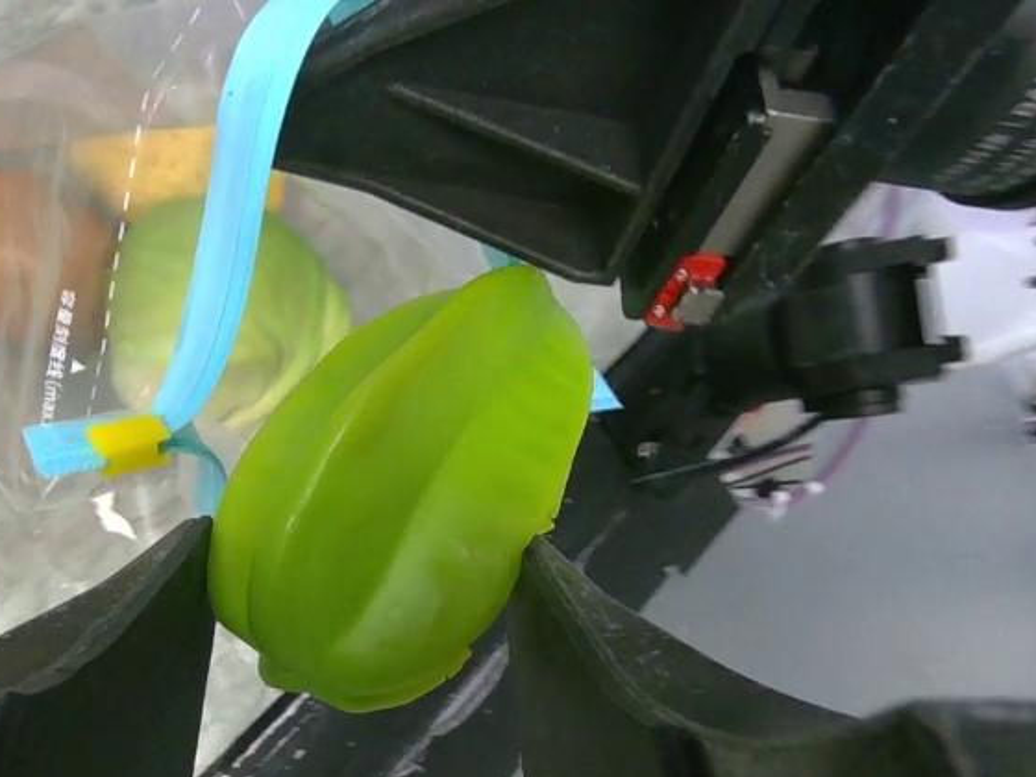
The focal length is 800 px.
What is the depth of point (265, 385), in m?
0.34
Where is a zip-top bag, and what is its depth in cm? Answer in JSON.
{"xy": [17, 352], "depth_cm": 34.8}
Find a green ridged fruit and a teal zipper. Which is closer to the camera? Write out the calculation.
Green ridged fruit: pixel (404, 481), depth ≈ 12.0 cm
Teal zipper: pixel (228, 222), depth ≈ 14.3 cm
Depths: 12.0 < 14.3
Closer: green ridged fruit
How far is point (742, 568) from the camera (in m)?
0.50
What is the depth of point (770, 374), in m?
0.44
